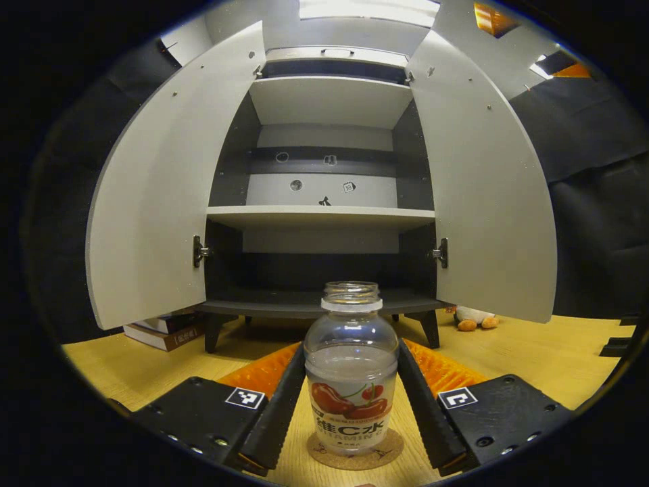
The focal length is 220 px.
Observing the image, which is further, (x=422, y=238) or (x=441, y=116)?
(x=422, y=238)

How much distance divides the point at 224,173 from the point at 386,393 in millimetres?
543

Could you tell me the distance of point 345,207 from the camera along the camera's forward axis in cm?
39.5

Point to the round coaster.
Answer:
(358, 462)

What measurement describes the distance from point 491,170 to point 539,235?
0.430ft

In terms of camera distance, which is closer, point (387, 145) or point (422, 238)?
point (422, 238)

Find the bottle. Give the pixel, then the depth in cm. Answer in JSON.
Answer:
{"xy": [351, 368], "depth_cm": 9.6}

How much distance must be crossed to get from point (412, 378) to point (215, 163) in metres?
0.47

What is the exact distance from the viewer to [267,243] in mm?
627

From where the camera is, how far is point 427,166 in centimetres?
42.7

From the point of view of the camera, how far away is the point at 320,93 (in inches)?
19.49

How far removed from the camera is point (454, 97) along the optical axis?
0.862 feet

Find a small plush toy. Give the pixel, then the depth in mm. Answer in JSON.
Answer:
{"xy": [474, 316], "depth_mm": 468}

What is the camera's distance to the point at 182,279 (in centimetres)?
29.5

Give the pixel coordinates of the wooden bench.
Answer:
(550, 352)

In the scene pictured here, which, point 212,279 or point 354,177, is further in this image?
point 354,177

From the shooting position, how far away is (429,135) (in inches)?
15.36

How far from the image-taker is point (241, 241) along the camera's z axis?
0.61m

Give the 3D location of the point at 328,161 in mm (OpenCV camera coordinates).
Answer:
(6, -300, 663)

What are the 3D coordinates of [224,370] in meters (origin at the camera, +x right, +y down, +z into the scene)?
(-0.211, 0.278, 0.329)

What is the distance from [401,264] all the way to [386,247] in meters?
0.07
